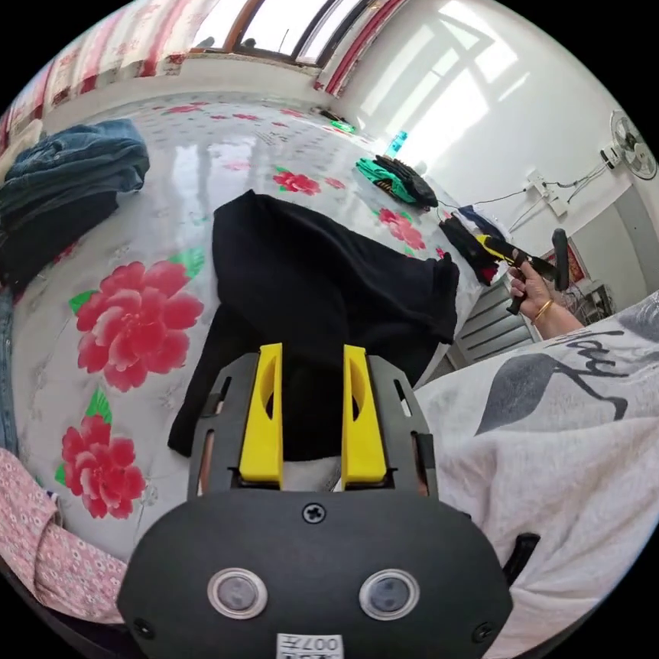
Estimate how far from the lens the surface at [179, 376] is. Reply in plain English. The surface at [179, 376] sits about 0.22 m away.
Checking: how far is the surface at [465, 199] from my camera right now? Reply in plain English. About 1.18 m.
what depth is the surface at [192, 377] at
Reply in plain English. That's 0.23 m.
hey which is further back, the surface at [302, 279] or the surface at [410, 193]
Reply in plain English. Farther: the surface at [410, 193]
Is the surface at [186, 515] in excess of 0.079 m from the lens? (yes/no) no
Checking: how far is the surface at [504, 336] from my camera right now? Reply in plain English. 1.25 m from the camera.
